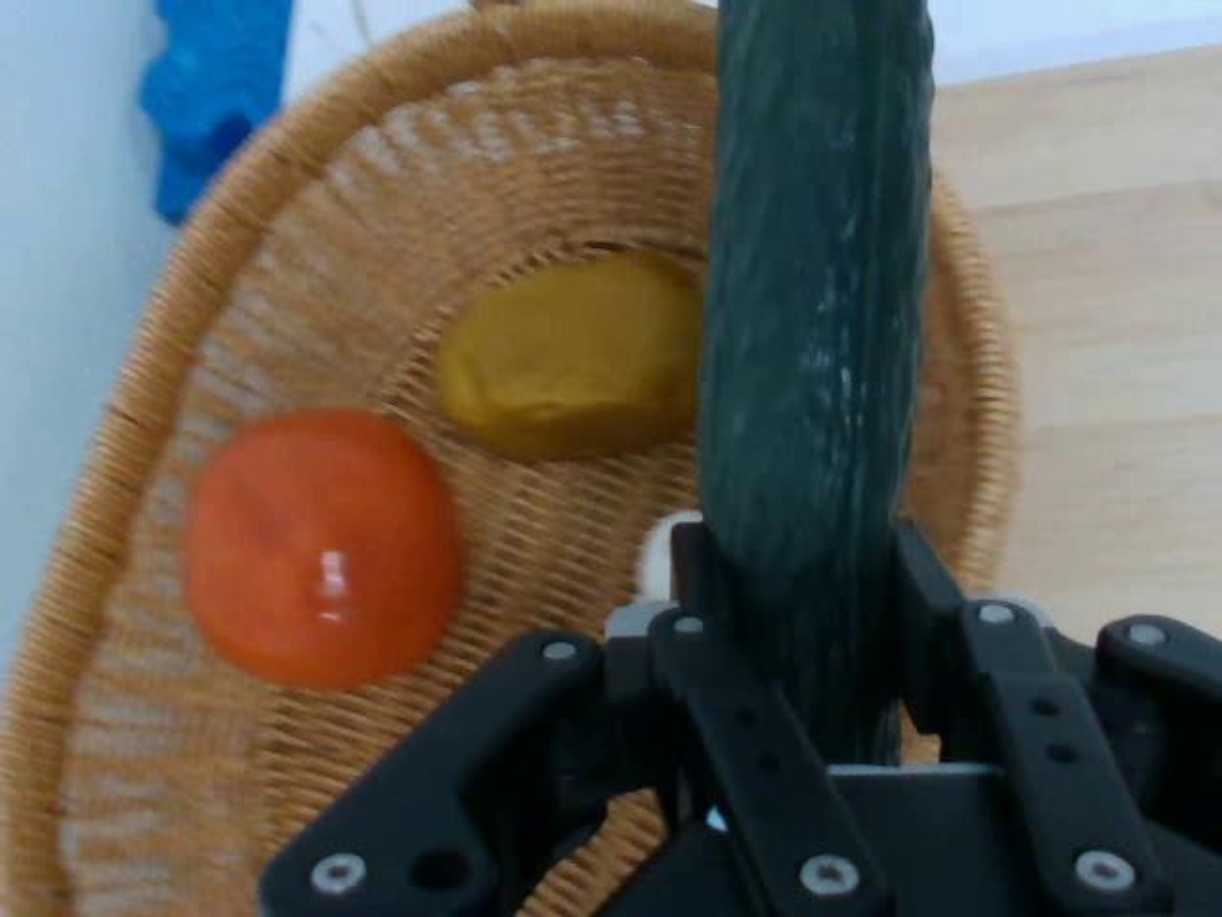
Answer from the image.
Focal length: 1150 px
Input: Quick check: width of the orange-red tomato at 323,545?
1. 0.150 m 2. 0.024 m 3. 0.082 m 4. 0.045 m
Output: 3
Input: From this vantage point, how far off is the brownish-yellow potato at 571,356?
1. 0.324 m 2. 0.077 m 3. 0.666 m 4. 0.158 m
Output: 1
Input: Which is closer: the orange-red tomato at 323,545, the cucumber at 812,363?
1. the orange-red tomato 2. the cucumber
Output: 2
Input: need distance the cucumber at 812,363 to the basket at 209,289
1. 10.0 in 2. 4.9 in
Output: 1
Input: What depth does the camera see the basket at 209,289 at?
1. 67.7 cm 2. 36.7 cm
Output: 2
